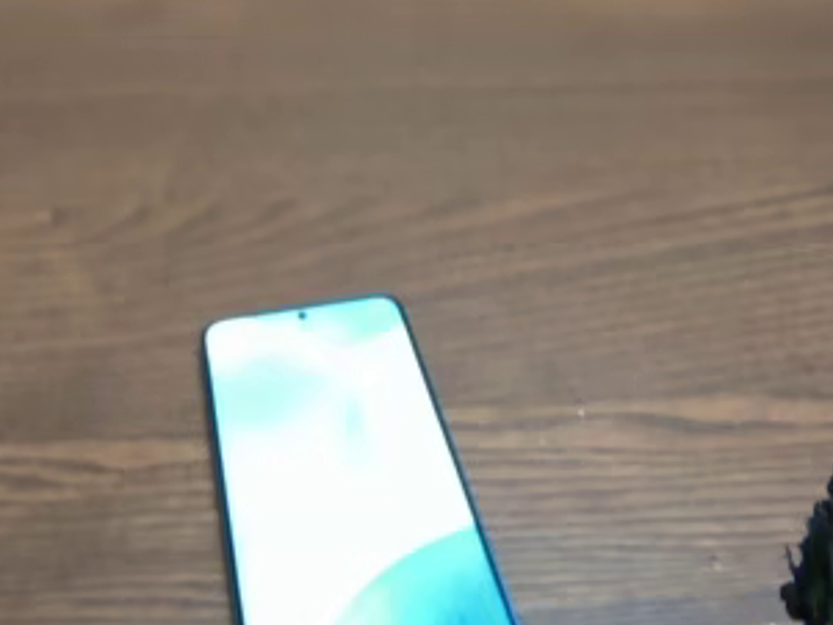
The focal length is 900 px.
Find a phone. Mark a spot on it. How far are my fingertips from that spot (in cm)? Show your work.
Where the fingertips would meet: at (383, 529), depth ≈ 9.5 cm
Phone: at (374, 609), depth ≈ 25.2 cm
Ahead = object depth - fingertip depth = 25.2 - 9.5 = 15.7 cm
Right of the fingertips ≈ -0.4 cm
Down from the fingertips ≈ 7.8 cm
Total distance = sqrt(ahead^2 + right^2 + down^2) = sqrt(15.7^2 + (-0.4)^2 + 7.8^2) = 17.5 cm
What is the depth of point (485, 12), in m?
0.556
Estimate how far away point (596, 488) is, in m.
0.297
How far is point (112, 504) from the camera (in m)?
0.284
